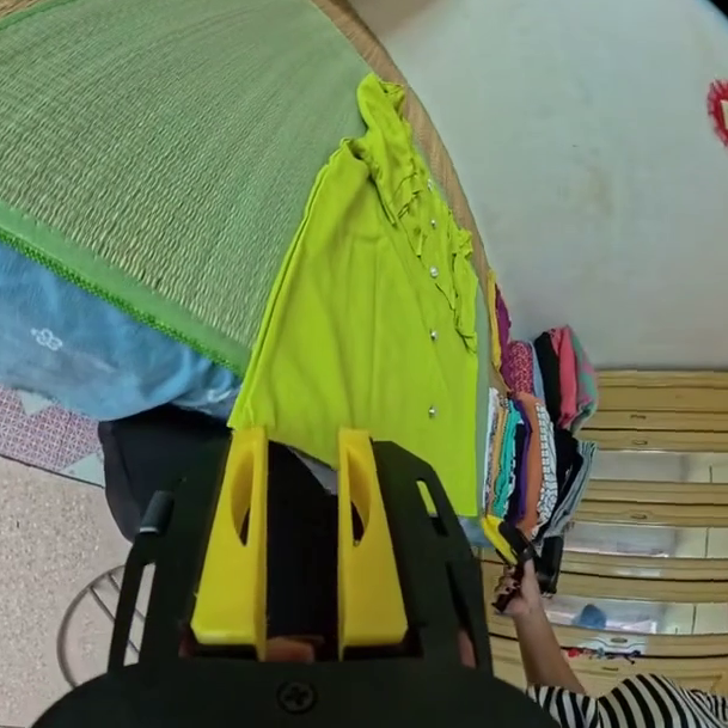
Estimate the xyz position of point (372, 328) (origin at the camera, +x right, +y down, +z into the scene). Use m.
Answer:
(0.011, -0.044, 0.419)

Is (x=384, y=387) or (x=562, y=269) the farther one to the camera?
(x=562, y=269)

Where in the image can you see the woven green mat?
(138,134)

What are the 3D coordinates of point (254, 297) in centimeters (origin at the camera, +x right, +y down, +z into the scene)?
(-8.3, -5.5, 25.3)

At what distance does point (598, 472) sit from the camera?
5.525ft

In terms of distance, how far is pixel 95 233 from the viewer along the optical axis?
14.7 centimetres

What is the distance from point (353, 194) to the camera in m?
0.417

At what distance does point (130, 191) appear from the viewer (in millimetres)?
171

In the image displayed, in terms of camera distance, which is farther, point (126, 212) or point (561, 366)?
point (561, 366)

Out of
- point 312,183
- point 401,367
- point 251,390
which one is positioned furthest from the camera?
point 401,367

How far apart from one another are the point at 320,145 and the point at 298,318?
10.78 inches

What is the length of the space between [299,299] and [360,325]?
11.2 cm

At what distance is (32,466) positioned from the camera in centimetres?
43.6

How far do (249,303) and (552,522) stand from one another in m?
1.470

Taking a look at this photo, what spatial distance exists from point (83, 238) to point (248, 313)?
0.420 feet

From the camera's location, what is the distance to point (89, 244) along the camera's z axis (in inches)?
5.63

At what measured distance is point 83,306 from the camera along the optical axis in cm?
15.4

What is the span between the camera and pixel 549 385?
158.8cm
